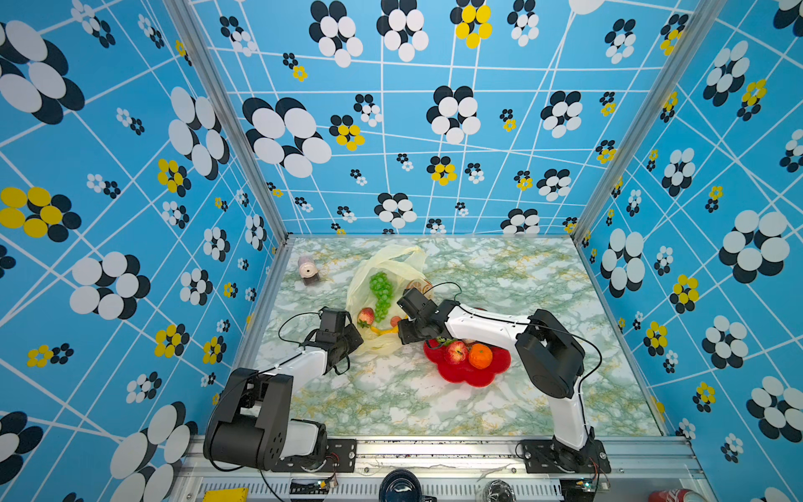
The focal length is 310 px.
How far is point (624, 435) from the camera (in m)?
0.787
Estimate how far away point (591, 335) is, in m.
0.961
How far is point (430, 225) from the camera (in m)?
1.237
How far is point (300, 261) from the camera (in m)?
1.053
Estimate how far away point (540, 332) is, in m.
0.566
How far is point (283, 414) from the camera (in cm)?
46.0
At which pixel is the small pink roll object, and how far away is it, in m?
(307, 267), 1.022 m
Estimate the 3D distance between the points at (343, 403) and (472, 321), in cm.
45.7
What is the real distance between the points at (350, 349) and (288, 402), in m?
0.371
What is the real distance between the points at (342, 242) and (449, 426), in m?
0.750
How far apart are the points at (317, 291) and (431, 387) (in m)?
0.498
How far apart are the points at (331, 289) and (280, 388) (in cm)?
62.9
